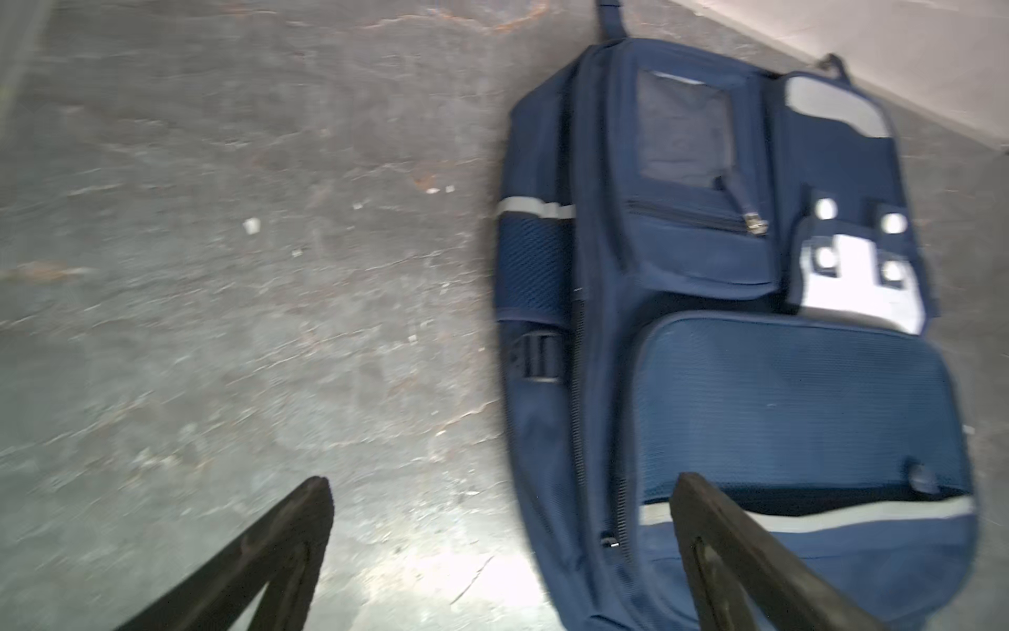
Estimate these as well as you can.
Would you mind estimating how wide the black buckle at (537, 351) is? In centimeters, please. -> 3.8 cm
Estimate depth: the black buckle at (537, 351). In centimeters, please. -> 23.8 cm
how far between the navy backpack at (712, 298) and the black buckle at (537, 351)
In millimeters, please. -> 114 mm
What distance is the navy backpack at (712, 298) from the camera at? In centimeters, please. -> 22.1 cm
